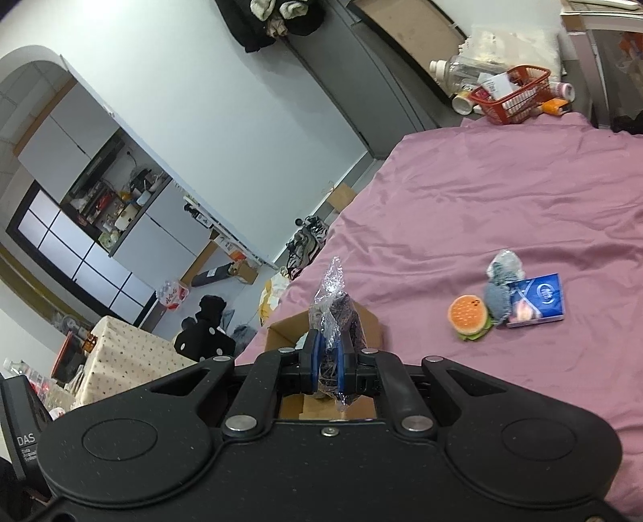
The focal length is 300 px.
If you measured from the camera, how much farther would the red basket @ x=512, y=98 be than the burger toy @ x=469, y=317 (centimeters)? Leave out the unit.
14.9

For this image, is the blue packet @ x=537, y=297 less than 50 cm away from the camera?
yep

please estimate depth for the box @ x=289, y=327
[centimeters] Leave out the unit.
43.7

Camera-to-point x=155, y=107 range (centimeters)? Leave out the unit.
101.9

